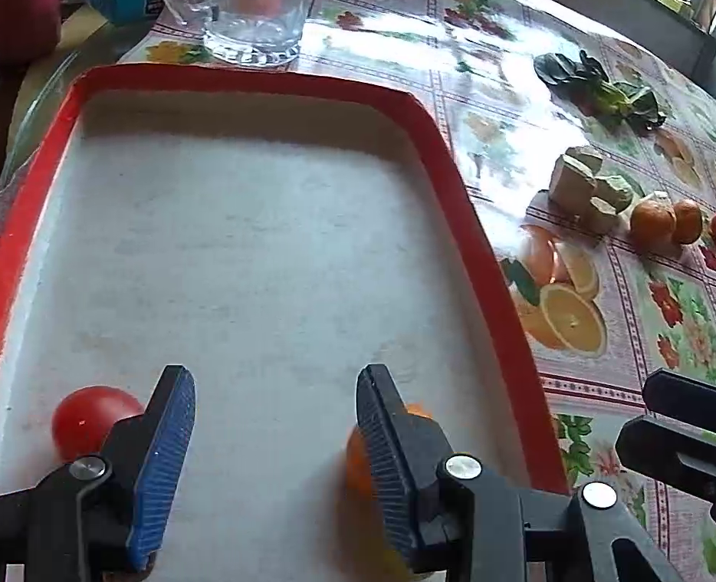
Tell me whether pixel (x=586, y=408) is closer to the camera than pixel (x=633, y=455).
No.
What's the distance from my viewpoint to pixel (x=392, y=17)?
0.410 m.
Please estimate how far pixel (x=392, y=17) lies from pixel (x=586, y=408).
0.387 m.
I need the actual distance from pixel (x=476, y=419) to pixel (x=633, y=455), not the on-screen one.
0.073 m.
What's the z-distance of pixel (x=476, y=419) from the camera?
0.190 m.
